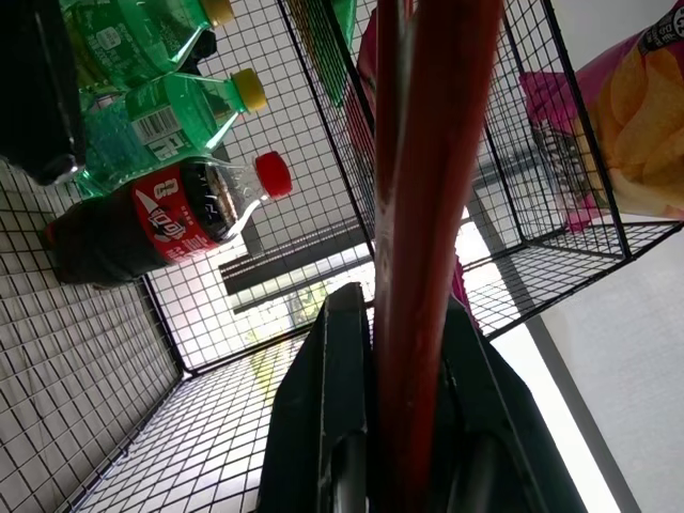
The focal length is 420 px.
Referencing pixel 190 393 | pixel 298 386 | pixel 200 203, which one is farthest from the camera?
pixel 190 393

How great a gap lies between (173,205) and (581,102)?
0.831 ft

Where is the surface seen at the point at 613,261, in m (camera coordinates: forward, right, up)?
(0.278, 0.180, -0.005)

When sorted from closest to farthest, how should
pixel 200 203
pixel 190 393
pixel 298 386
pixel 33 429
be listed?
pixel 298 386 < pixel 33 429 < pixel 200 203 < pixel 190 393

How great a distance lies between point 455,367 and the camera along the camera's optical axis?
65mm

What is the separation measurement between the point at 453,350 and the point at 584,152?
10.31 inches

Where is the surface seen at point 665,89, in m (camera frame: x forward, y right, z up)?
(0.217, 0.167, 0.085)

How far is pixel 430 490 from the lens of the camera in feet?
0.20

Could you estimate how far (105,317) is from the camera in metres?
0.28

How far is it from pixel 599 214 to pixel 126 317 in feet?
1.12

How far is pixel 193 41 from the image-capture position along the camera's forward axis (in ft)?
0.96

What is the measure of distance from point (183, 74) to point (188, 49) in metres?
0.02

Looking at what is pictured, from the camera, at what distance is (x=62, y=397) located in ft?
0.71

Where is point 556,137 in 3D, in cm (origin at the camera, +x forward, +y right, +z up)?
(30.2, 15.4, 8.4)

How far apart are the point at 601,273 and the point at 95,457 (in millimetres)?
307

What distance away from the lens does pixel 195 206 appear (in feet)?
0.80

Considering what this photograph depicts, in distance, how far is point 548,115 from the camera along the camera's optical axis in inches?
11.98

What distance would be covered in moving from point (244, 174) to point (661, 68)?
233 millimetres

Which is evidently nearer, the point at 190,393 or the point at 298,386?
the point at 298,386

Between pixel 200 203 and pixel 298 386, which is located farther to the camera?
pixel 200 203

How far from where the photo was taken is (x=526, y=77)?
0.36 meters

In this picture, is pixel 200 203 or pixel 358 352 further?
pixel 200 203

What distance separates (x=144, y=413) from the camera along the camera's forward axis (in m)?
0.28
